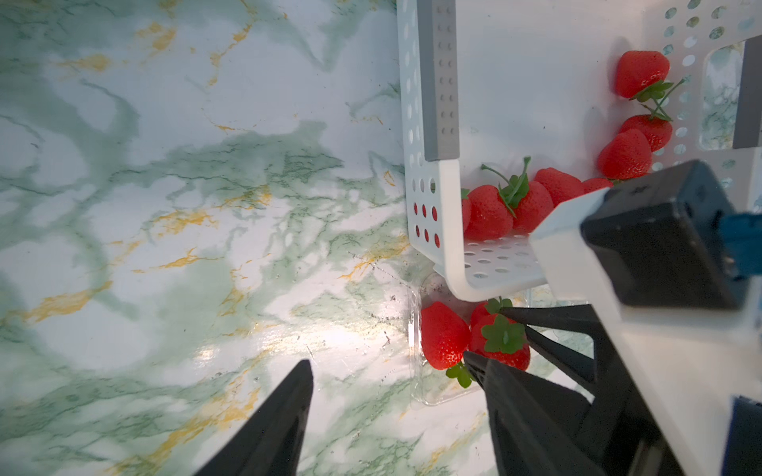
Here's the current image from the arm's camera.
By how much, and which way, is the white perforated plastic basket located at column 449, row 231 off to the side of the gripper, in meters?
right 0.026

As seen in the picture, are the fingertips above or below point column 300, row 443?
Above.

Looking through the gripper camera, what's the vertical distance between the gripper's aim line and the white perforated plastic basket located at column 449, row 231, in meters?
up 0.030

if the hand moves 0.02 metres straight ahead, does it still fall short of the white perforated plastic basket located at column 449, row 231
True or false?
True.

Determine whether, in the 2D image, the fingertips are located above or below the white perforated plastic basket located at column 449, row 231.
Below.

